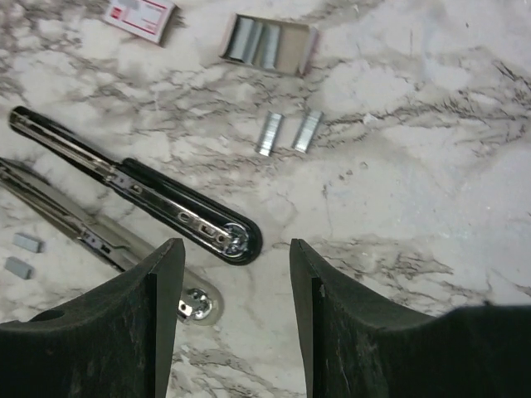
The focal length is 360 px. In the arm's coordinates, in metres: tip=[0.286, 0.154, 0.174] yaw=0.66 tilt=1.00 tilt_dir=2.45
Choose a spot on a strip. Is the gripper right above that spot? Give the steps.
Strip: pixel (314, 116)
Going straight down, the gripper lands at: (305, 241)
Error right in the picture ≈ 0.010 m
Error up in the picture ≈ 0.101 m
Picture right, in the arm's axes = (cos(yaw), sin(yaw)) = (cos(0.66), sin(0.66)) = (0.790, 0.613)
Picture up, in the arm's axes = (-sin(yaw), cos(yaw)) = (-0.613, 0.790)
Move = error right * picture right + error up * picture up = 0.010 * (0.790, 0.613) + 0.101 * (-0.613, 0.790) = (-0.054, 0.086) m
Goal = tip + move = (0.286, 0.154) + (-0.054, 0.086) = (0.232, 0.240) m
Length of the move = sqrt((-0.054)^2 + 0.086^2) = 0.102 m
Lined up (within 0.02 m)? 0.102 >= 0.02, so no
